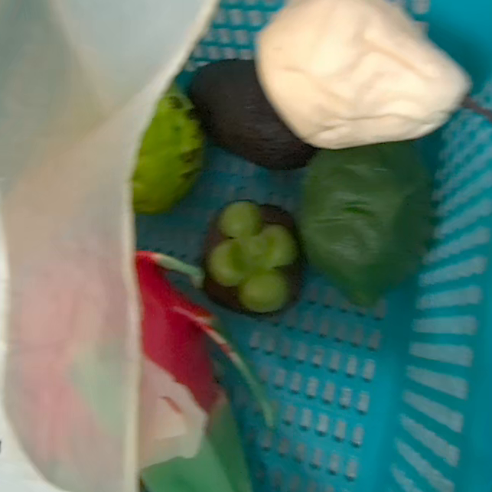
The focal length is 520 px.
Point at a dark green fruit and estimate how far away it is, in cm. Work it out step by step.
Location: (246, 127)
Edges: (206, 65), (280, 169)
Apparent span = sqrt((280 - 206)**2 + (169 - 65)**2) = 128 px
True span ~ 7.0 cm
Depth = focal length * true span / apparent span = 520 * 7.0 / 128 = 28.4 cm
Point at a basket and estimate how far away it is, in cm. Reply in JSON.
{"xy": [393, 382], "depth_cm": 26.1}
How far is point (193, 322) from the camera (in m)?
0.249
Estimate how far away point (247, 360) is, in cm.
27.9
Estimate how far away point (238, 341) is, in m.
0.289
